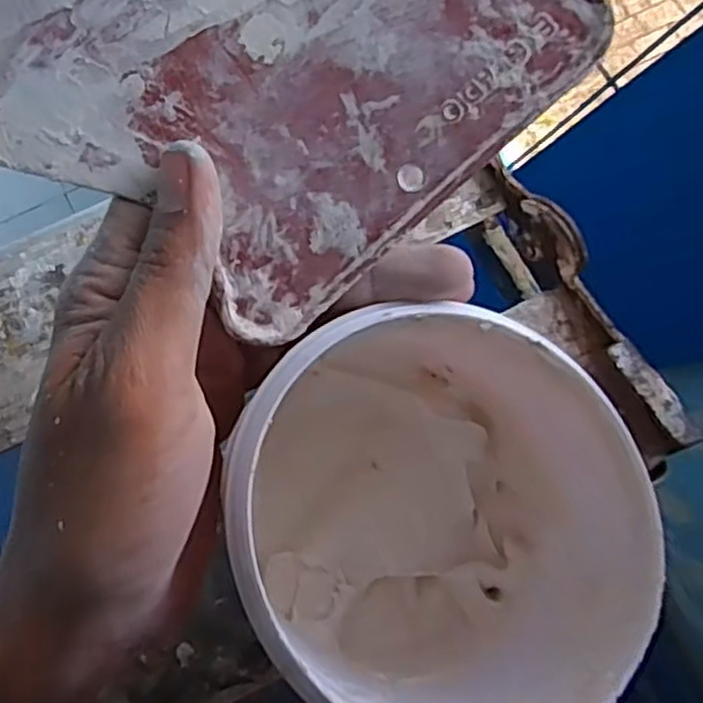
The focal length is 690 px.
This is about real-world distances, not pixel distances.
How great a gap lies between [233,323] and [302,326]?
0.020 metres

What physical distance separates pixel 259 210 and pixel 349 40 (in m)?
0.052

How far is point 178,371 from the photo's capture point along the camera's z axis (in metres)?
0.166

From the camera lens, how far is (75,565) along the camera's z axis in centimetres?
16.1

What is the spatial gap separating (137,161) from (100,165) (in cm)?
1.0

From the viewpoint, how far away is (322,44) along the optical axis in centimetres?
17.7

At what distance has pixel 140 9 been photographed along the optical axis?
165mm

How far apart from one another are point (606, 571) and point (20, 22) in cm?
22.2

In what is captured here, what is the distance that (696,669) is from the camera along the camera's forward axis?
3.368 ft

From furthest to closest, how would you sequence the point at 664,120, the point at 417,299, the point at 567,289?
the point at 664,120, the point at 567,289, the point at 417,299

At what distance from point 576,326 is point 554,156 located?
319 millimetres

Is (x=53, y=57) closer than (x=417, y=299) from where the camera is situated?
Yes

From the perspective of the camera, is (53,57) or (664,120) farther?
(664,120)

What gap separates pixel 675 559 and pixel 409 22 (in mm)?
881

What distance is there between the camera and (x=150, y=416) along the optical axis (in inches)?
6.23

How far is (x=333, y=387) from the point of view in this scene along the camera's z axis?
0.302m

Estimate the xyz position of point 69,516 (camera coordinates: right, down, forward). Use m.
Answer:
(-0.066, 0.038, 0.160)

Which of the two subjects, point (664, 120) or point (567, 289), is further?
point (664, 120)

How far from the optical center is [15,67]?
6.48 inches

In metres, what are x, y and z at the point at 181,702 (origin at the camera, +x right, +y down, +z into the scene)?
(-0.066, 0.128, 0.276)

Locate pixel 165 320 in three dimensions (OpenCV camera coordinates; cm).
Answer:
(-4.6, -0.7, 16.5)

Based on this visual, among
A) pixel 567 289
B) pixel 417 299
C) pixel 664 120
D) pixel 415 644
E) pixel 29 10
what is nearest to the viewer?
pixel 29 10

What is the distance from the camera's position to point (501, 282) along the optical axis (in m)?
0.393
